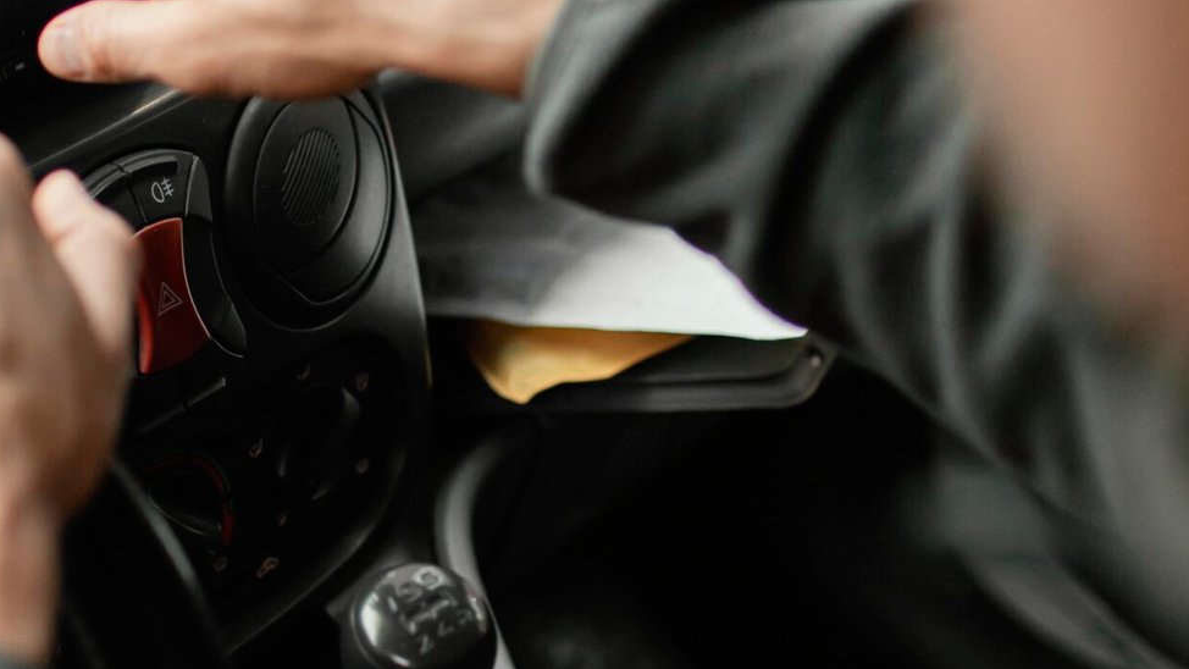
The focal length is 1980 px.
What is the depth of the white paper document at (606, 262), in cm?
118.8
